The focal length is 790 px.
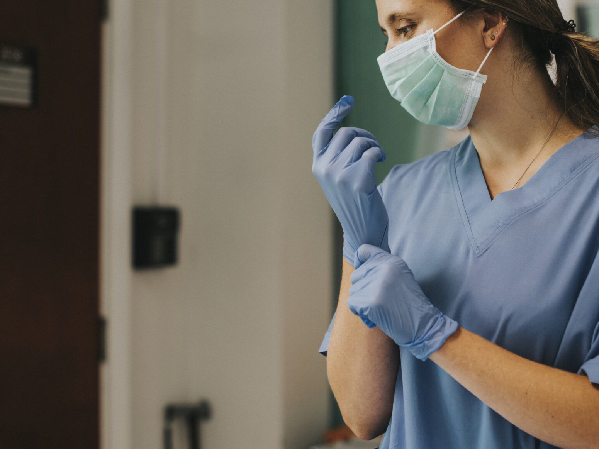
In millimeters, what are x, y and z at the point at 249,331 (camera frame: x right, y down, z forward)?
(-153, 330, 2472)

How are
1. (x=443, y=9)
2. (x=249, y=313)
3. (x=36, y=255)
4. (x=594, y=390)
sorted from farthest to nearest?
1. (x=249, y=313)
2. (x=36, y=255)
3. (x=443, y=9)
4. (x=594, y=390)

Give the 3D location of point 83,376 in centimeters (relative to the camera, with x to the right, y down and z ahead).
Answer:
(-60, 42, 225)

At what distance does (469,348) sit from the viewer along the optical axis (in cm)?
92

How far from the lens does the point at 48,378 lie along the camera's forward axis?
2.15 m

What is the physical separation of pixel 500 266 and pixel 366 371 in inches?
9.5

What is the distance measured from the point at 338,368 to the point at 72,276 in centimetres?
128

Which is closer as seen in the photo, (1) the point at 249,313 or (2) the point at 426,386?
(2) the point at 426,386

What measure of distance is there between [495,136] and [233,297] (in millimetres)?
1516

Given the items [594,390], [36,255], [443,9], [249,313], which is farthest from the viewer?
[249,313]

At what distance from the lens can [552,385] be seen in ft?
2.89

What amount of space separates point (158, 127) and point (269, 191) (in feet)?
1.28

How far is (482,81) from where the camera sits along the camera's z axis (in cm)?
106

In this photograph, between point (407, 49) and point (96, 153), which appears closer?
point (407, 49)

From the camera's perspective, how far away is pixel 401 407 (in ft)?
3.59

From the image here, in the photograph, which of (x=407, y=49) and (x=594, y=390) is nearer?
(x=594, y=390)

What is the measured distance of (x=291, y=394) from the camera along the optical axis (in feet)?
8.08

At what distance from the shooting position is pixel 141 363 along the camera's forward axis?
242cm

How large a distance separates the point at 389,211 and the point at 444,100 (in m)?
0.22

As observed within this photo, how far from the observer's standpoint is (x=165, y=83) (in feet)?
7.93

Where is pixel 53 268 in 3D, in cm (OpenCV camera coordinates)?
(-65, 11, 214)

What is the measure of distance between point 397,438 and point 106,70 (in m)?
1.56

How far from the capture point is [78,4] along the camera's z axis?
2.17 meters
